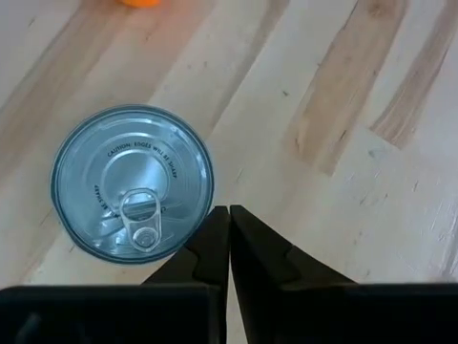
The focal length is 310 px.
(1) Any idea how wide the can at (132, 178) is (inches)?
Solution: My estimate is 3.4 inches.
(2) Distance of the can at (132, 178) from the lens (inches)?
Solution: Close to 6.6 inches.
